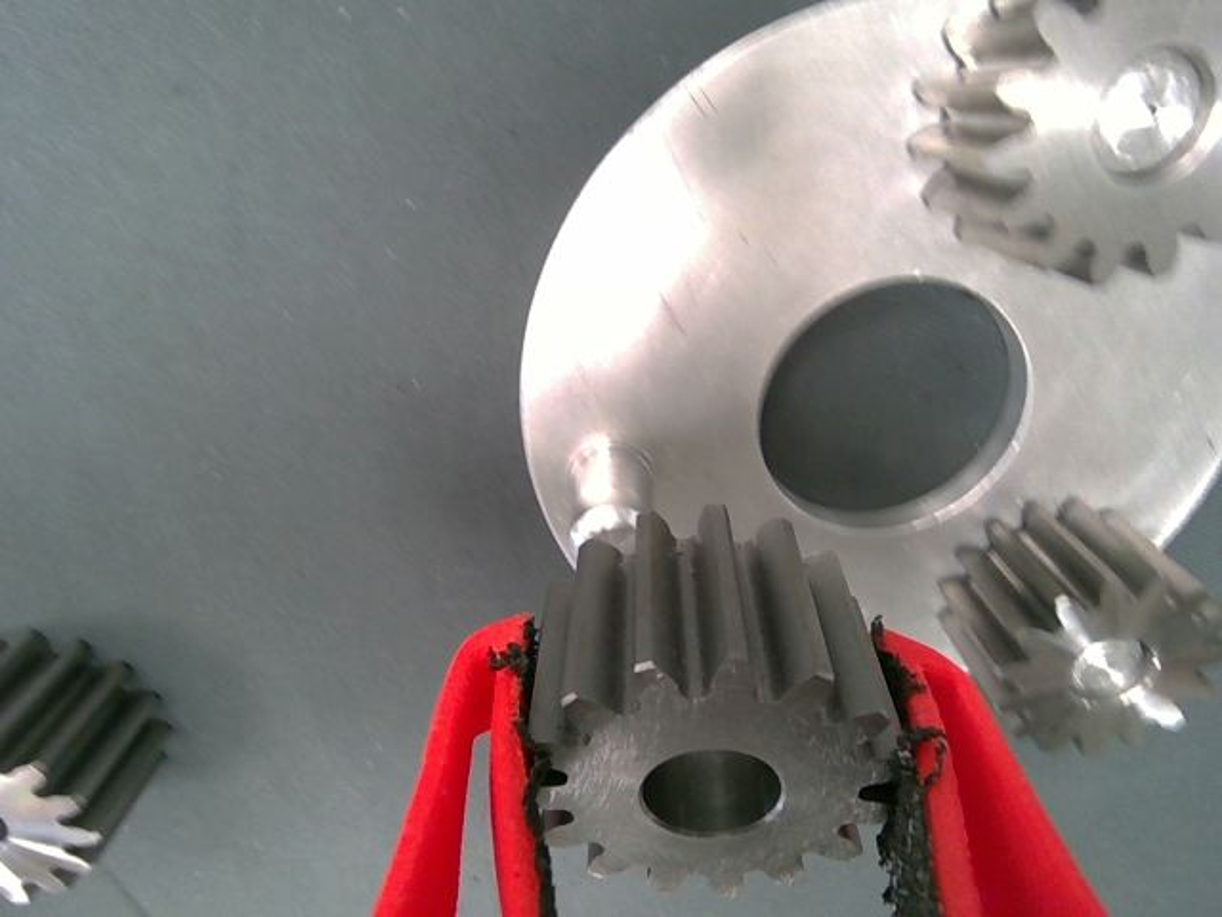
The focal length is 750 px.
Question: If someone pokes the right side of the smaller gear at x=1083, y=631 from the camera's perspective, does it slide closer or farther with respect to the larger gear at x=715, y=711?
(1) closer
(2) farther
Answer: 1

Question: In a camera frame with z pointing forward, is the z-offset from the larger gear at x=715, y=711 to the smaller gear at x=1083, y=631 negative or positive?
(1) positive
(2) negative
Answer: 1

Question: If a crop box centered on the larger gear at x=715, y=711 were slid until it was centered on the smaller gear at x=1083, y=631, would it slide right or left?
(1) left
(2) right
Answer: 2

